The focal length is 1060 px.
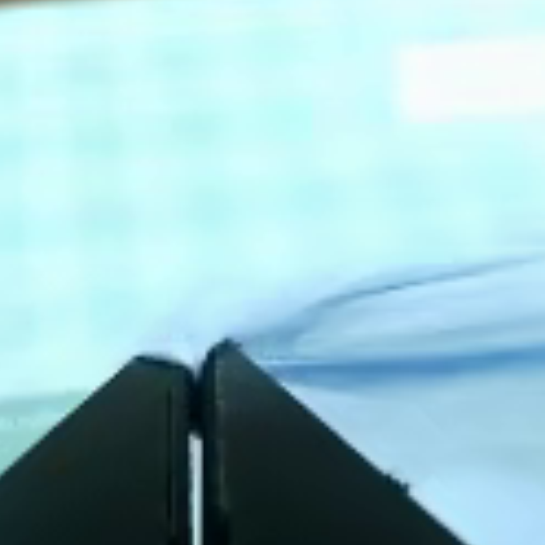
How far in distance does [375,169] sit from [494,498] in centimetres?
26.4

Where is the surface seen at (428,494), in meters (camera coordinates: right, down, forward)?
(0.100, 0.143, 0.699)

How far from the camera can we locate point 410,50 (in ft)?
2.892

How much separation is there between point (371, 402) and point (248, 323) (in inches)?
3.99

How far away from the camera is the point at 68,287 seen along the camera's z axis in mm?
756

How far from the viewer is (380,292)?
2.522ft

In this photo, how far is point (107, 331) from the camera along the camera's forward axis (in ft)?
2.430

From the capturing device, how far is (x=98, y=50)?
866 mm

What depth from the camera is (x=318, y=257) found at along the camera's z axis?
0.780m

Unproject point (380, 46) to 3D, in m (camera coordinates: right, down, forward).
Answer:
(0.090, -0.190, 0.883)

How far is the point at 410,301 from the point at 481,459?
12.2 cm

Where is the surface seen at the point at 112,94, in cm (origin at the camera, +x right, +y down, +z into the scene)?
(-13.0, -14.4, 84.5)

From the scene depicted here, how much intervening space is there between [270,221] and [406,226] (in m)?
0.102

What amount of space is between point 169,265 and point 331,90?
209 millimetres

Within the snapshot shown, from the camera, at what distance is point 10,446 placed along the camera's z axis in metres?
0.697

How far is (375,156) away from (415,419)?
21.7cm

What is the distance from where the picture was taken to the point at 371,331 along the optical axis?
0.754m

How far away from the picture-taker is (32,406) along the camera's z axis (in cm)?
71.1
